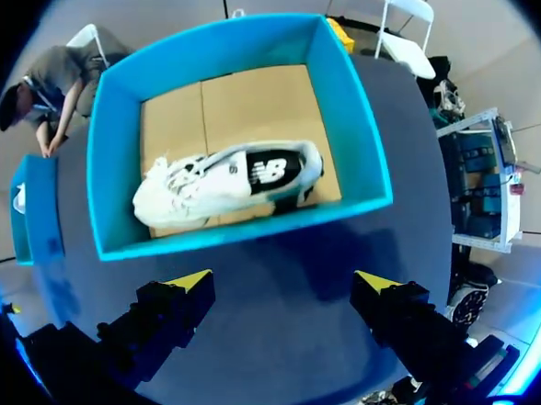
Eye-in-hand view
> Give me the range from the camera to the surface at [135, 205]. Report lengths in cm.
approximately 24.8 cm
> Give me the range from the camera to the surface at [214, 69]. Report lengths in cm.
approximately 28.7 cm
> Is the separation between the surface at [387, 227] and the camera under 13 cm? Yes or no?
no
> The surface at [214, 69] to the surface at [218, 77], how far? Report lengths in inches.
approximately 1.0 in
